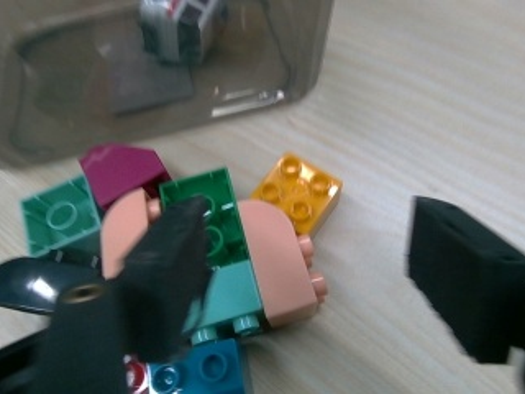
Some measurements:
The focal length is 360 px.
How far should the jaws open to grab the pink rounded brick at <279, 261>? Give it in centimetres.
Approximately 1.9cm.

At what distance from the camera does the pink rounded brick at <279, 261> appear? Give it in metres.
0.135m, roughly.

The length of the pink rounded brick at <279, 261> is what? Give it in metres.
Probably 0.045m.

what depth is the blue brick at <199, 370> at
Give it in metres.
Depth: 0.120m.

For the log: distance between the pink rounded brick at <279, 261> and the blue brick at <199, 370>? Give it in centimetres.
About 4.6cm, straight-line.

